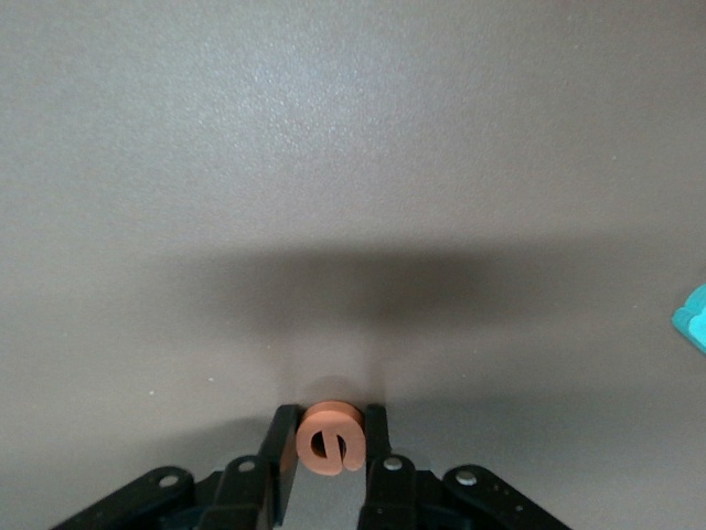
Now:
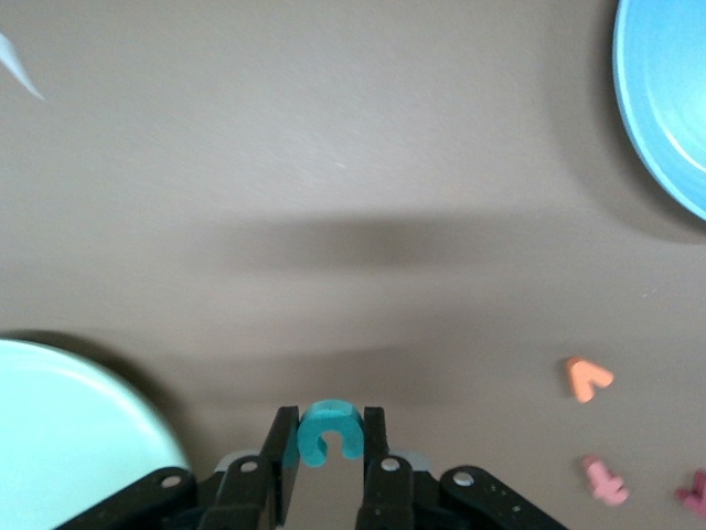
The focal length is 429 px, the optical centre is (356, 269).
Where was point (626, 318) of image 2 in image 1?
out of view
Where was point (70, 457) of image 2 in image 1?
out of view
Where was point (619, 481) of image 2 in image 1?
out of view
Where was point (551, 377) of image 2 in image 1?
out of view
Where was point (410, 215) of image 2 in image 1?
out of view
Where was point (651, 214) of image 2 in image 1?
out of view
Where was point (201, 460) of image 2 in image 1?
out of view
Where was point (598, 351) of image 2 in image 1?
out of view
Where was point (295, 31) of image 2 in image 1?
out of view
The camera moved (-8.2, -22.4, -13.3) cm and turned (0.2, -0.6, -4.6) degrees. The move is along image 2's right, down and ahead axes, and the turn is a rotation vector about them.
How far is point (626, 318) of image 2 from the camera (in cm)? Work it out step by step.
Match in image 1: out of view, so can't triangulate
Depth by eye ≈ 24.6 cm
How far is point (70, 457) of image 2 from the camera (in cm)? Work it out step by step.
Match in image 1: out of view, so can't triangulate
Depth by eye ≈ 25.0 cm
